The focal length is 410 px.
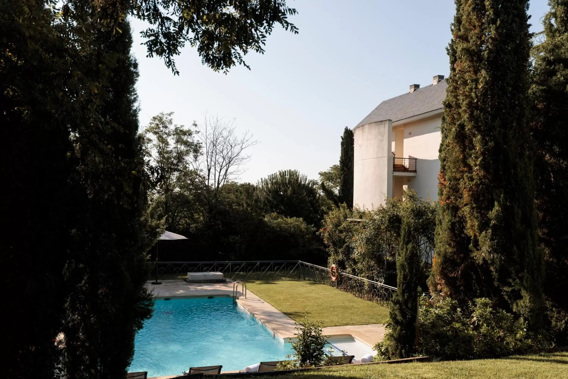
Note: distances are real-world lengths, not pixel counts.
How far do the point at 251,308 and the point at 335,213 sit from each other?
6.53 meters

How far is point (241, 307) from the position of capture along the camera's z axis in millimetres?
14930

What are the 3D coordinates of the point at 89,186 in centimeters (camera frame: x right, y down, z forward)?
(-246, -3, 513)

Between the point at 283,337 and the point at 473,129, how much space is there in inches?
273

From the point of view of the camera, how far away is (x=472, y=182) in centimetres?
884

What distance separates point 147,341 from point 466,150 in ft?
32.7

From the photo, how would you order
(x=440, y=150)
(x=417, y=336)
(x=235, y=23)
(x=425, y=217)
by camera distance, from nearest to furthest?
(x=235, y=23) < (x=417, y=336) < (x=440, y=150) < (x=425, y=217)

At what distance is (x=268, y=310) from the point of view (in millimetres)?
13852

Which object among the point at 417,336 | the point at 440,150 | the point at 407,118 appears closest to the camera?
the point at 417,336

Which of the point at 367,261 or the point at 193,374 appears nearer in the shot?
the point at 193,374

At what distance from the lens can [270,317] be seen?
1291 centimetres

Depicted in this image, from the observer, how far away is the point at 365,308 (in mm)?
13812

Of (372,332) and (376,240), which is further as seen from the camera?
(376,240)

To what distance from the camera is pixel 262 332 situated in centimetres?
1214

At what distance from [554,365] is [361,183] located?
14.4m

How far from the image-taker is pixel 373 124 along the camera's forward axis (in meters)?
19.4

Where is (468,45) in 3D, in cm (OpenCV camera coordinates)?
(410, -319, 902)

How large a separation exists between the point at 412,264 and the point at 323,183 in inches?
993

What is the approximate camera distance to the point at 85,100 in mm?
4203

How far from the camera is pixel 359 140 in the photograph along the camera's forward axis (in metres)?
20.2

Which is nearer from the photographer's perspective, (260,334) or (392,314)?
(392,314)

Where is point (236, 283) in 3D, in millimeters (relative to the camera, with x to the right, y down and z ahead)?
(-1965, 3886, 16875)

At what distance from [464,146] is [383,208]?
21.2ft
